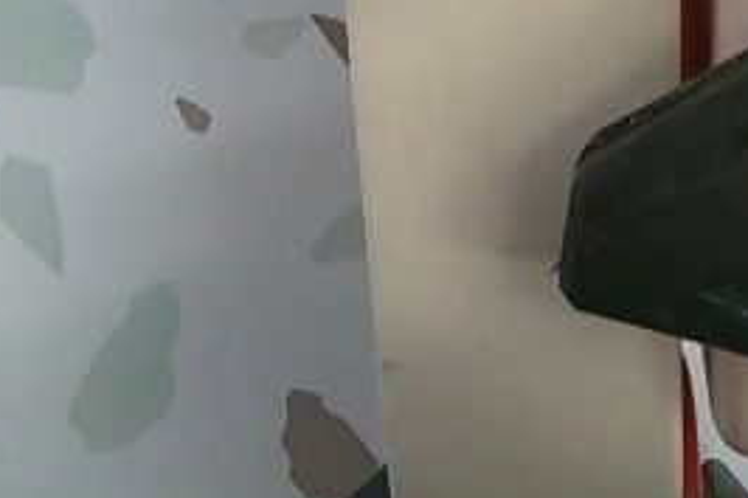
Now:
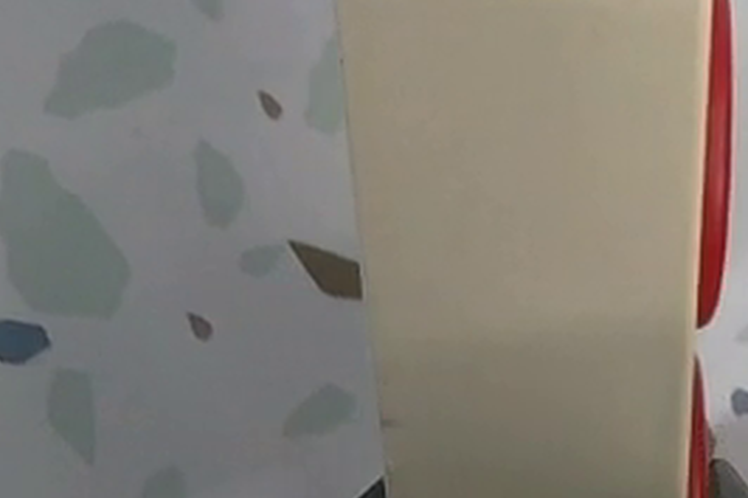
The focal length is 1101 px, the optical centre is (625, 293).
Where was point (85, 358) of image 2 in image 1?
[43, 145]
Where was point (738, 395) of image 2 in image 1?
out of view
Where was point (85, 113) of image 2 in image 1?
out of view
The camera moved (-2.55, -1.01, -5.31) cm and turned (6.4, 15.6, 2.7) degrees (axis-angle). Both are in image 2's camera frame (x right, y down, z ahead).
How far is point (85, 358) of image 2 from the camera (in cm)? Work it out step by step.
In image 1: (43, 145)
Lens distortion: small
Corrected for the turn = (43, 145) rotated by (-6.4, -15.6, -2.7) degrees = (-416, 292)
Shift in x = -416 - 85 = -501 px
Pixels from centre = -416 - 625 = -1041 px
Depth = (focal length * move right - pixels from centre * move ahead) / shift = (1101 * (-2.55) - (-1041) * (-5.31)) / (-501) = (-2807.55 - 5527.71) / (-501) = -8335.26 / (-501) = 16.6 cm
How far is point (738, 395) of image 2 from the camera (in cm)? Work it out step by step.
In image 1: out of view, so can't triangulate
Estimated depth ≈ 28.5 cm
